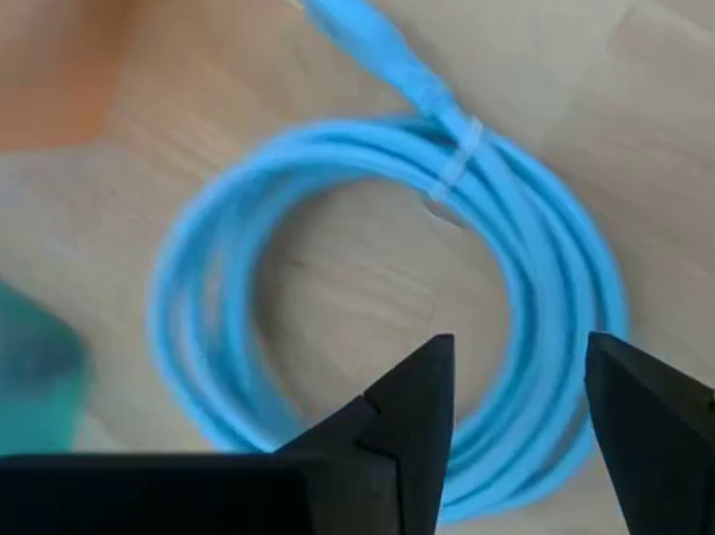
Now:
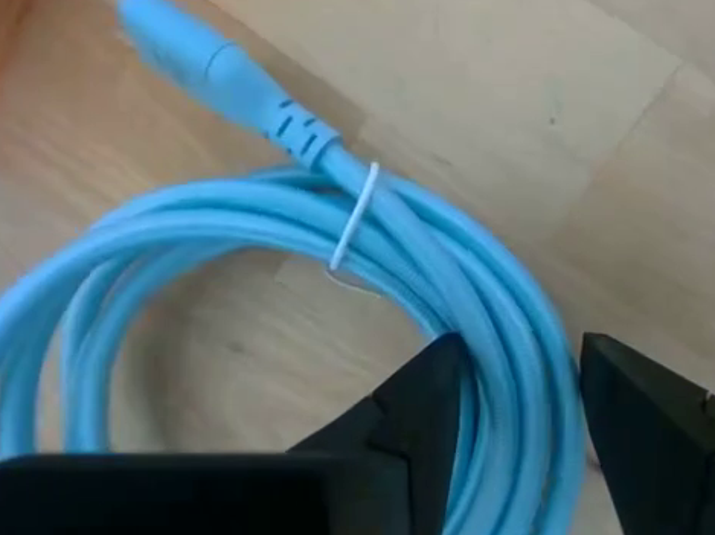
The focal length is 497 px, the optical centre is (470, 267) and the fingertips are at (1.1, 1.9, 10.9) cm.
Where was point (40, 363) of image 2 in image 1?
[202, 284]
